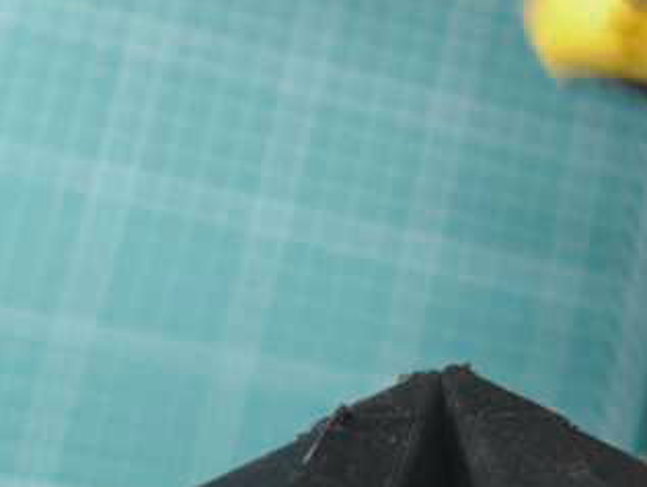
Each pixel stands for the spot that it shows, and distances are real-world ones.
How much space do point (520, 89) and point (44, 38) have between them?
14.8 centimetres

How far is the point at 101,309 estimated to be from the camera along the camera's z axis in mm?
396

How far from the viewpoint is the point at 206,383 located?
0.397m

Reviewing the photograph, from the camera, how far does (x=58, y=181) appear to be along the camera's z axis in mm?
402

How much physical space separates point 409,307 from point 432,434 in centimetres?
27.7

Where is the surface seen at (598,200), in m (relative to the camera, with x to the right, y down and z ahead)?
(0.088, -0.014, 0.428)

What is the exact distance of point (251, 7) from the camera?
0.422 m

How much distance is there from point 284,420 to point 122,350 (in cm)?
5.2

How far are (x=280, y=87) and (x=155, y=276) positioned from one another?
0.071 m

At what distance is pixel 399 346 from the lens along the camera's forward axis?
409 mm

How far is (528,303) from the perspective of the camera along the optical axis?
418 mm

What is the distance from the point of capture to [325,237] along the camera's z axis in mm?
411

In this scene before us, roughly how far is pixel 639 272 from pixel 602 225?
0.063ft

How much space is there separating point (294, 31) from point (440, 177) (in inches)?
2.51

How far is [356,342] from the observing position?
407 millimetres

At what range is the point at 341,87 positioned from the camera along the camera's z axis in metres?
0.421

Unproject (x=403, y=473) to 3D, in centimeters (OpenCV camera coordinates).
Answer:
(0.7, 1.9, 11.1)

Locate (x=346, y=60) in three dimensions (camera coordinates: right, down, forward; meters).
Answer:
(0.007, -0.057, 0.423)
